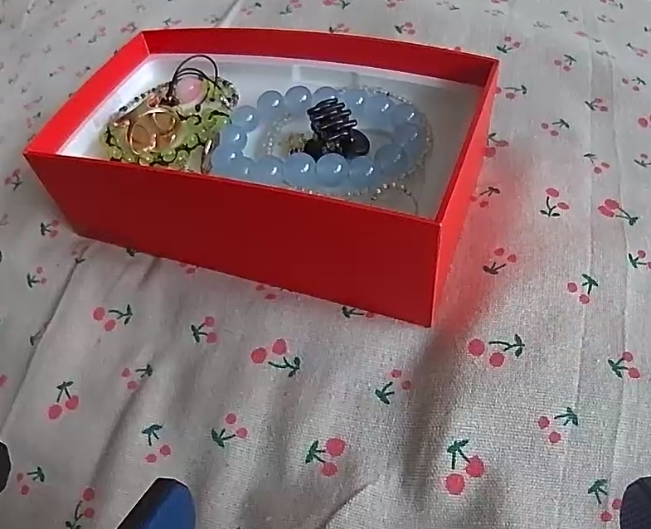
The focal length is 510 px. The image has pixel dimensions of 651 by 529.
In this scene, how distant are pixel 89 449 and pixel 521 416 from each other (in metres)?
0.157

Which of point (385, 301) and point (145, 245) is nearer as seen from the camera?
point (385, 301)

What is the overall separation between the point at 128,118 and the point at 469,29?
0.638 feet

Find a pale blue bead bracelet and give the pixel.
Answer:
(294, 161)

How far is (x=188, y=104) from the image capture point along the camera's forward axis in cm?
22.5

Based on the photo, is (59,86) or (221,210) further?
(59,86)

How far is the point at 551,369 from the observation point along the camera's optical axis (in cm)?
15.8

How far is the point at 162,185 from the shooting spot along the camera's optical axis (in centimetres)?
17.2

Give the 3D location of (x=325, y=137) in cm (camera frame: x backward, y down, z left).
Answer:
(-18.0, -4.6, 0.1)

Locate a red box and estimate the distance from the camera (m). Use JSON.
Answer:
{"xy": [278, 233], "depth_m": 0.169}

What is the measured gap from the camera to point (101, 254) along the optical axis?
0.224 m

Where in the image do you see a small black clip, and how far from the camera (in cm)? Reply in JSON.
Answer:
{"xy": [336, 123], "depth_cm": 17.8}

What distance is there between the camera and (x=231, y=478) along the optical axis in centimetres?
15.8

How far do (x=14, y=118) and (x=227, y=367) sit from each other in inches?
10.70

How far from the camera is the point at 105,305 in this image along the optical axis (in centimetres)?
20.9

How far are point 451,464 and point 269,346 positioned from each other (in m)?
0.078

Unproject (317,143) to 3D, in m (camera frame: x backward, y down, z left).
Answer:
(-0.191, -0.046, 0.004)

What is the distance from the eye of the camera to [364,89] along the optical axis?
203 millimetres

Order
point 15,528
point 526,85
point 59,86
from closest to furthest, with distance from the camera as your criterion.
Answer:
1. point 15,528
2. point 526,85
3. point 59,86

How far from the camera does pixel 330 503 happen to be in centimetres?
14.7
